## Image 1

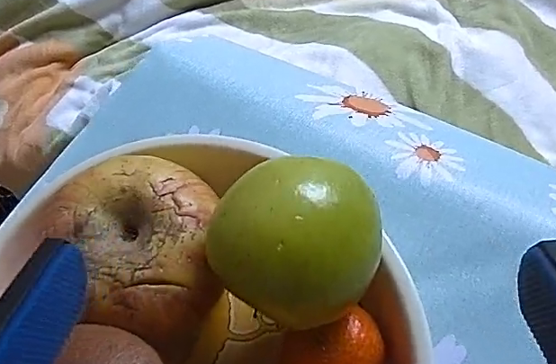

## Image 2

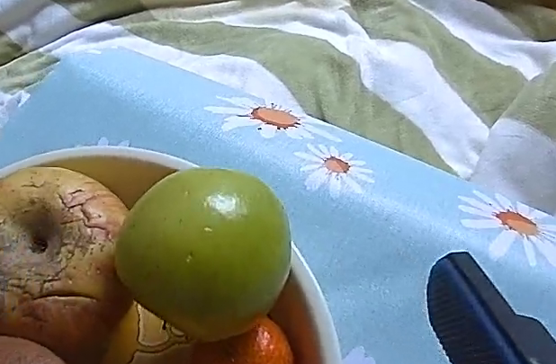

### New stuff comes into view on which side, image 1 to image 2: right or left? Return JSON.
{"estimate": "right"}

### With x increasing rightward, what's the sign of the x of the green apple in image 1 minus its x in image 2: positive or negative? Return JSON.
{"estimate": "positive"}

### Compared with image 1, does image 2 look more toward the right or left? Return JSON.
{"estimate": "right"}

